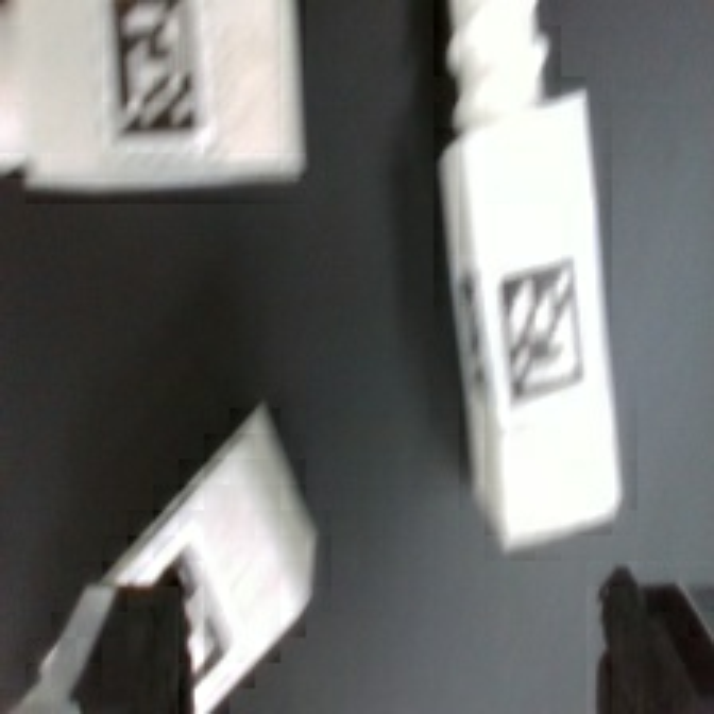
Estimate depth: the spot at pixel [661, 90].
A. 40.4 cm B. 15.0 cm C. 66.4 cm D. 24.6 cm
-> B
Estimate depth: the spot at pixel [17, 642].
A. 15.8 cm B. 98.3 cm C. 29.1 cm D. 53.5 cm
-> A
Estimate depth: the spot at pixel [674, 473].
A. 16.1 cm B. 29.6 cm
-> A
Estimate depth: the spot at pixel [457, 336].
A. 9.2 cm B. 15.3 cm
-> B
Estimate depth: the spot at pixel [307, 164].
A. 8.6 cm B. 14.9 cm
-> B
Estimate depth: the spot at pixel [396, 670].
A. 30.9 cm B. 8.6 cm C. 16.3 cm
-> C
